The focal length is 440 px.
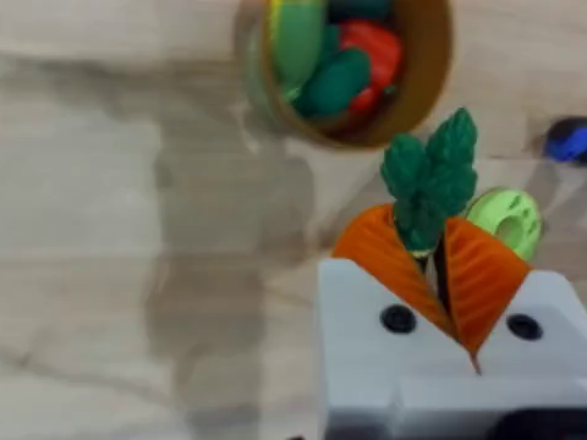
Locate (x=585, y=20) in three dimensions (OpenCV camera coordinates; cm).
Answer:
(30.5, -20.9, 46.2)

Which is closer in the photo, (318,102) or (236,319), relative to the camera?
(318,102)

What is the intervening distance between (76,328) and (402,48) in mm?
325

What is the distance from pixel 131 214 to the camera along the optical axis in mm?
338

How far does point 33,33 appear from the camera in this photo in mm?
304

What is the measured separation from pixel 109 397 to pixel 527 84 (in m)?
0.482

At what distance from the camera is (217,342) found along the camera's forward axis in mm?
375

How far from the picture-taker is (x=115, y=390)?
0.351 metres

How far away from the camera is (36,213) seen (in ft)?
1.040

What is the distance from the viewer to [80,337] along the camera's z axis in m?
0.338

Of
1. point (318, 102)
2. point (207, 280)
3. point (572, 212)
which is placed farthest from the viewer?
point (572, 212)

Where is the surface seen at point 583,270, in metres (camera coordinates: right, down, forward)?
(0.339, 0.059, 0.513)

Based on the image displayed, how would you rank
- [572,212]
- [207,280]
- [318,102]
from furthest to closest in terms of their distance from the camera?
1. [572,212]
2. [207,280]
3. [318,102]

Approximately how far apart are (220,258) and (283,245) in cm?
5.4

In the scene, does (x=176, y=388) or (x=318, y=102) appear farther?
(x=176, y=388)

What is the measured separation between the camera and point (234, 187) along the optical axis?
362 millimetres

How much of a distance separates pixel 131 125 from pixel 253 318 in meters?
0.184

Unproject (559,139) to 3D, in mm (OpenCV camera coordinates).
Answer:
(273, -82, 453)

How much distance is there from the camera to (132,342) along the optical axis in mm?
351

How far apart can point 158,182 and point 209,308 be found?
11.0 cm

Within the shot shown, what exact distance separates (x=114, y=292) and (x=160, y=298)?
0.035m

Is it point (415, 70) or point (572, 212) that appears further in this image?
point (572, 212)

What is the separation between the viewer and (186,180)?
0.349 metres
